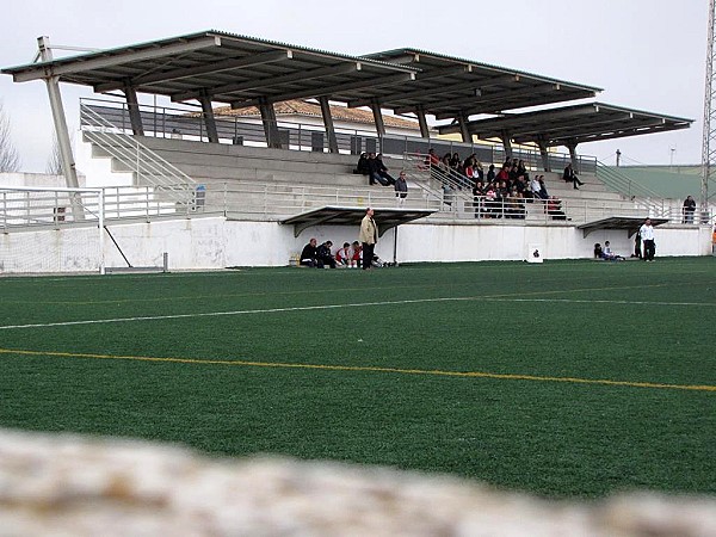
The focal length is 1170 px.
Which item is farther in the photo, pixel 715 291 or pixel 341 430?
pixel 715 291

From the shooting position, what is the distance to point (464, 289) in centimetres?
1969

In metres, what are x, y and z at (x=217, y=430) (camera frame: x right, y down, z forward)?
(-0.65, 0.75, 5.40)

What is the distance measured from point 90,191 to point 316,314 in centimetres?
1321

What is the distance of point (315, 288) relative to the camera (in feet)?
64.5

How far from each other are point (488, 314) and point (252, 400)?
7.53 m

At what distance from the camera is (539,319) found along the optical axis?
13.0 meters

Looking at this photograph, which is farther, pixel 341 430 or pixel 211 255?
pixel 211 255

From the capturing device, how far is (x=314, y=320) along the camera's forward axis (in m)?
12.7

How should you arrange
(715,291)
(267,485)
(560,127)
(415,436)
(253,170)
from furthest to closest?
(560,127)
(253,170)
(715,291)
(415,436)
(267,485)

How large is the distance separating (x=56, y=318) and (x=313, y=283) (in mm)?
9042

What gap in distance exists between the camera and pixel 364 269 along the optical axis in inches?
1136

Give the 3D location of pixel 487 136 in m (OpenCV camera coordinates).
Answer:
(5.82, -5.93, 52.59)

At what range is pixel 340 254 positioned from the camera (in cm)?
3216

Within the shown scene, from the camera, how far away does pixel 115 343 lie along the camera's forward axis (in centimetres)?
990

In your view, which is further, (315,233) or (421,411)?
(315,233)

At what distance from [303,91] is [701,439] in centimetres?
3498

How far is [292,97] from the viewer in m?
39.9

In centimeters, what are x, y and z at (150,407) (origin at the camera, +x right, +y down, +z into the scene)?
(-110, 74, 620)

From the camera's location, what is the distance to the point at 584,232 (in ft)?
142

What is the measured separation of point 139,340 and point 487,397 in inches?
173

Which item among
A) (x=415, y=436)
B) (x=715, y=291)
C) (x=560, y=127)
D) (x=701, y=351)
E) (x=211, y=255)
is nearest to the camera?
(x=415, y=436)

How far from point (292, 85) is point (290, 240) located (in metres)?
8.20
